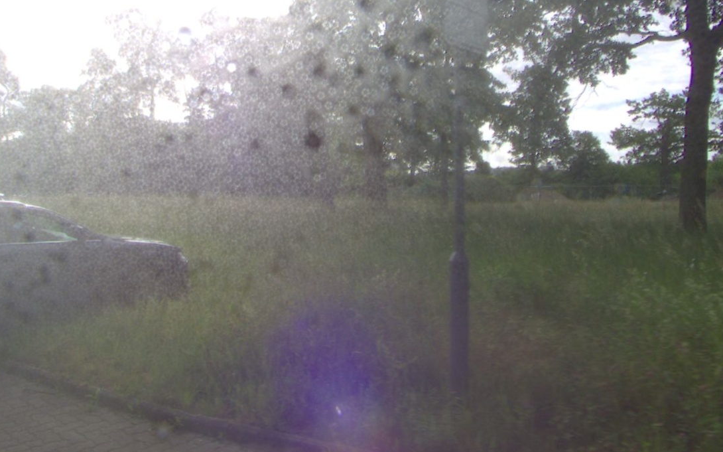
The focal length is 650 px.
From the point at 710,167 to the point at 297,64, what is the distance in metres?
14.6

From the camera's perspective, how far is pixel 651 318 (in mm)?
4830

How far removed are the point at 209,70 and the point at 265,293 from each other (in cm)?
6636

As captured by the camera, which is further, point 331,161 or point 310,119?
point 331,161

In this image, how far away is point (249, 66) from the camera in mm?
61965

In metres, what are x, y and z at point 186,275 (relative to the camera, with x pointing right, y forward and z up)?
(-2.26, 8.21, -0.61)

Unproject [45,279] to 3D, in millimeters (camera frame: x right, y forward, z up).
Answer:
(-3396, 6610, -556)

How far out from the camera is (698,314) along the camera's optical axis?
15.9 feet

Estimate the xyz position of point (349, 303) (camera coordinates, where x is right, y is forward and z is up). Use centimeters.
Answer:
(-12, 562, -63)

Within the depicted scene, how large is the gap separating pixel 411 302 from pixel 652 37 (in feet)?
52.1

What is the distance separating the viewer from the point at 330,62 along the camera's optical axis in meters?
28.4

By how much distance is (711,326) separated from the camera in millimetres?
4944

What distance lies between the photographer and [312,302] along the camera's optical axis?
554 cm

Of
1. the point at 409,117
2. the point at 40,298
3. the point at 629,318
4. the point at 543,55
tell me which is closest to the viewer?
the point at 629,318

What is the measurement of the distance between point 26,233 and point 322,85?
20219 millimetres

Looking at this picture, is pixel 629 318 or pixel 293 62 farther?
pixel 293 62

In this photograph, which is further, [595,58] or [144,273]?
[595,58]

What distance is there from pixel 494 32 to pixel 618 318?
7.07 feet

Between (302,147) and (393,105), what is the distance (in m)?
8.22

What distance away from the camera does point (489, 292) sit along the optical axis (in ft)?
19.2

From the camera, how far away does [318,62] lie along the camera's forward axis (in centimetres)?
2688

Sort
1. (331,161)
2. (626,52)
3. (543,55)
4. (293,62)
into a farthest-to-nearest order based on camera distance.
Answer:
(331,161) → (293,62) → (626,52) → (543,55)

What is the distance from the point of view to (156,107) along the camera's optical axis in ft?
223
